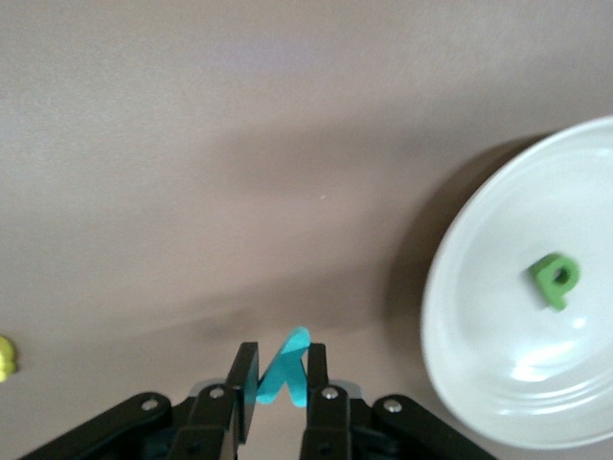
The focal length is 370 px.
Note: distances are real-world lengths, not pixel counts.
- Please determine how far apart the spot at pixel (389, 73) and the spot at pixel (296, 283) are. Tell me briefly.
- It's about 12.0 cm.
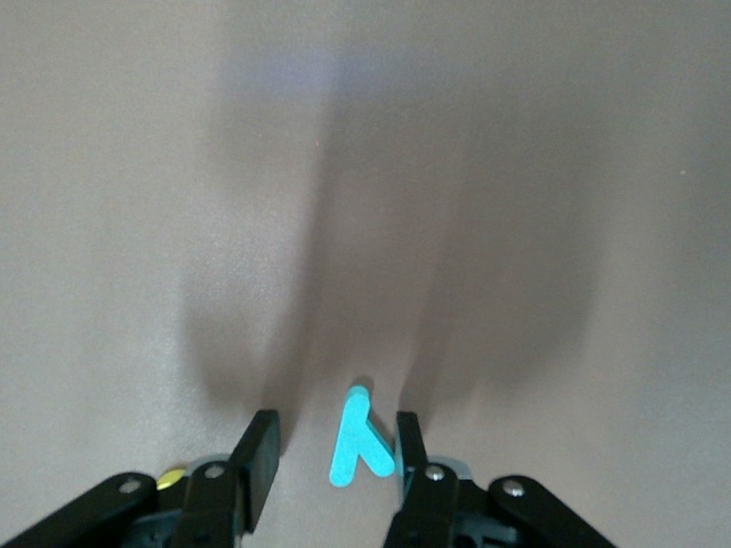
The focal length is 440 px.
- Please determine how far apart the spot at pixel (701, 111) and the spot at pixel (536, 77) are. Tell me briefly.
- It's about 6.1 cm.
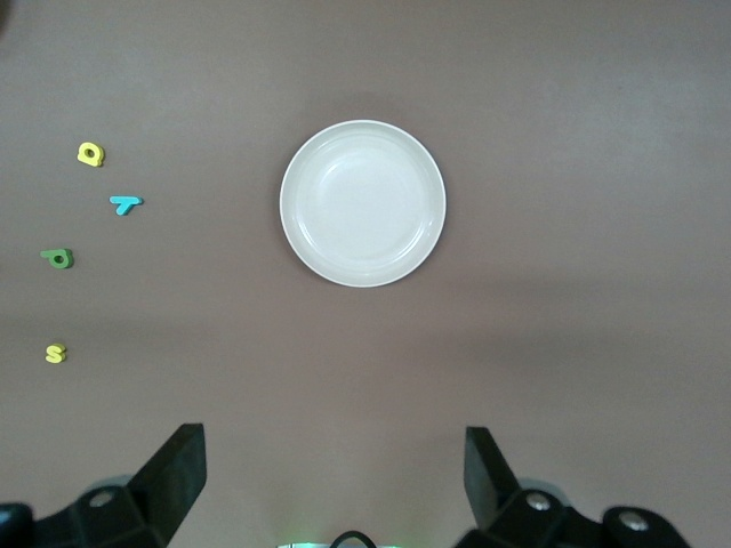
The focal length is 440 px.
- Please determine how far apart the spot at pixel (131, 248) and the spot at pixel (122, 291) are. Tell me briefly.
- It's about 6.0 cm.
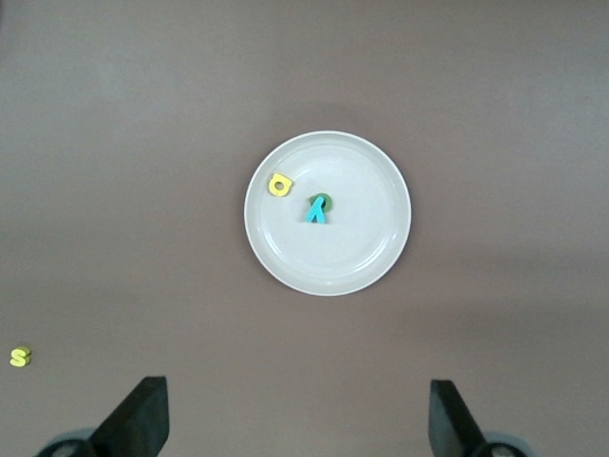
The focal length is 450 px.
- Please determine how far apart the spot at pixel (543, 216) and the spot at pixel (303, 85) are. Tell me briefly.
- It's about 33.6 cm.
